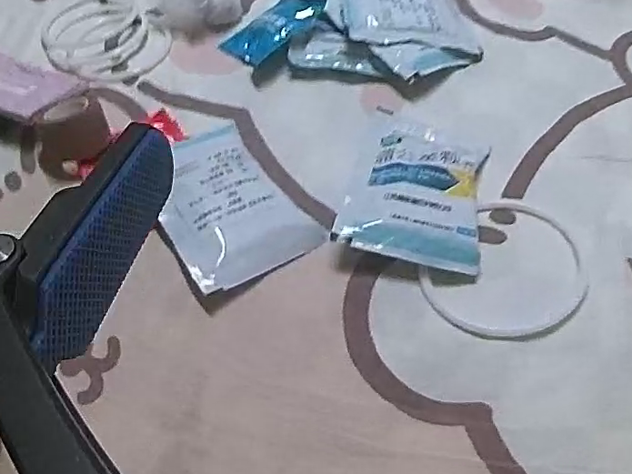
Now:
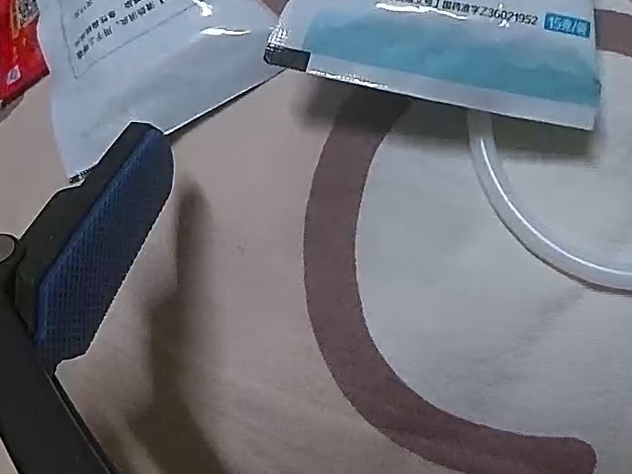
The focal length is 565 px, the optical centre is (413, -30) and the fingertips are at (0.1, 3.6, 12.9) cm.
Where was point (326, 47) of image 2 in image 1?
[359, 236]
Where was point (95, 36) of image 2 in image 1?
[211, 219]
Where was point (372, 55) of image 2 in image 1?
[380, 240]
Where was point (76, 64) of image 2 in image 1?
[197, 232]
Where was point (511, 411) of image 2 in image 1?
[451, 390]
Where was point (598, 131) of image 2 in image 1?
[480, 275]
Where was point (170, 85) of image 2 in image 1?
[260, 247]
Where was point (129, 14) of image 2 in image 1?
[231, 209]
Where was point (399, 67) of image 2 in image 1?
[392, 246]
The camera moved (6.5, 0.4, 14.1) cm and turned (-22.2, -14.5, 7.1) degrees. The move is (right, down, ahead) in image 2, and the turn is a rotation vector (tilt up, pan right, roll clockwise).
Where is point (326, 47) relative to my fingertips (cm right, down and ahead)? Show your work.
In image 1: (359, 236)
Lens distortion: significant, but it mostly cancels in the depth
With the camera's turn undone = (359, 236) rotated by (22.2, 14.5, -7.1) degrees = (520, -3)
Disparity in x = 520 − 326 = 194 px
Pixels from centre = 520 − 413 = 107 px
Depth = (focal length × move right − pixels from centre × move ahead) ÷ disparity = (565 × 6.5 − 107 × 14.1) ÷ 194 = (3672.5 − 1508.7) ÷ 194 = 2163.8 ÷ 194 = 11.2 cm
Right of the camera = (x − centre x) × depth ÷ focal length = (326 − 413) × 11.2 ÷ 565 = -1.7 cm
Down from the camera = (y − centre y) × depth ÷ focal length = (47 − (-30)) × 11.2 ÷ 565 = 1.5 cm
Offset = (right, down, depth) − fingertips = (-1.7, 1.5, 11.2) − (0.1, 3.6, 12.9) = (-1.8, -2.1, -1.7) cm
Between the fingers? no
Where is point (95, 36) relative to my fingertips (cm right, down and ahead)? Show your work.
In image 1: (211, 219)
Lens distortion: significant, but it mostly cancels in the depth
With the camera's turn undone = (211, 219) rotated by (22.2, 14.5, -7.1) degrees = (388, -9)
Disparity in x = 388 − 95 = 293 px
Pixels from centre = 388 − 413 = -25 px
Depth = (focal length × move right − pixels from centre × move ahead) ÷ disparity = (565 × 6.5 − (-25) × 14.1) ÷ 293 = (3672.5 − (-352.5)) ÷ 293 = 4025 ÷ 293 = 13.7 cm
Right of the camera ≈ -8.8 cm
Down from the camera ≈ 1.8 cm
Offset = (right, down, depth) − fingertips = (-8.8, 1.8, 13.7) − (0.1, 3.6, 12.9) = (-8.9, -1.8, 0.8) cm
Between the fingers? no
